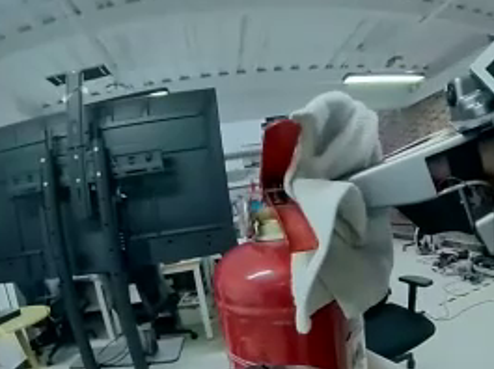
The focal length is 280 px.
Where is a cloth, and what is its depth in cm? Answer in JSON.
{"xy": [351, 265], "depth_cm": 19.5}
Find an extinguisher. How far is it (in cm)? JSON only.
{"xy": [256, 302], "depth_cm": 19.5}
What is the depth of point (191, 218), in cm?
109.7
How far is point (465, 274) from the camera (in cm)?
282.1
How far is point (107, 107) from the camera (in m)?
1.049
